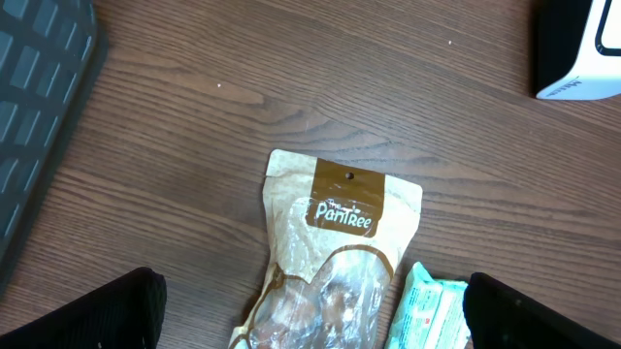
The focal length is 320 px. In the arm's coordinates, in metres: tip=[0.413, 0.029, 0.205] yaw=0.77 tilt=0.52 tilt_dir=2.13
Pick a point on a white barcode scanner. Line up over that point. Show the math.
White barcode scanner: at (578, 35)
Going straight down, the gripper lands at: (285, 223)
Error right in the picture ≈ 0.253 m
Error up in the picture ≈ 0.167 m
Picture right, in the arm's axes = (cos(yaw), sin(yaw)) = (cos(0.77), sin(0.77)) = (0.718, 0.696)
Picture up, in the arm's axes = (-sin(yaw), cos(yaw)) = (-0.696, 0.718)
Move = error right × picture right + error up × picture up = 0.253 × (0.718, 0.696) + 0.167 × (-0.696, 0.718) = (0.065, 0.296) m
New position = tip + move = (0.413, 0.029) + (0.065, 0.296) = (0.478, 0.325) m
Length of the move = √(0.065² + 0.296²) = 0.303 m
Lined up to begin with (within 0.02 m)? 0.303 ≥ 0.02, so no
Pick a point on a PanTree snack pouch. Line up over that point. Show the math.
PanTree snack pouch: at (343, 208)
Going straight down, the gripper lands at: (285, 223)
Error right in the picture ≈ 0.053 m
Error up in the picture ≈ 0.013 m
Picture right, in the arm's axes = (cos(yaw), sin(yaw)) = (cos(0.77), sin(0.77)) = (0.718, 0.696)
Picture up, in the arm's axes = (-sin(yaw), cos(yaw)) = (-0.696, 0.718)
Move = error right × picture right + error up × picture up = 0.053 × (0.718, 0.696) + 0.013 × (-0.696, 0.718) = (0.029, 0.046) m
New position = tip + move = (0.413, 0.029) + (0.029, 0.046) = (0.442, 0.075) m
Length of the move = √(0.029² + 0.046²) = 0.054 m
Lined up to begin with (within 0.02 m)? 0.054 ≥ 0.02, so no
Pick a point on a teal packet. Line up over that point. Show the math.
Teal packet: at (430, 328)
Going straight down, the gripper lands at: (285, 223)
Error right in the picture ≈ 0.134 m
Error up in the picture ≈ -0.097 m
Picture right, in the arm's axes = (cos(yaw), sin(yaw)) = (cos(0.77), sin(0.77)) = (0.718, 0.696)
Picture up, in the arm's axes = (-sin(yaw), cos(yaw)) = (-0.696, 0.718)
Move = error right × picture right + error up × picture up = 0.134 × (0.718, 0.696) + (-0.097) × (-0.696, 0.718) = (0.164, 0.024) m
New position = tip + move = (0.413, 0.029) + (0.164, 0.024) = (0.577, 0.053) m
Length of the move = √(0.164² + 0.024²) = 0.166 m
Lined up to begin with (within 0.02 m)? 0.166 ≥ 0.02, so no
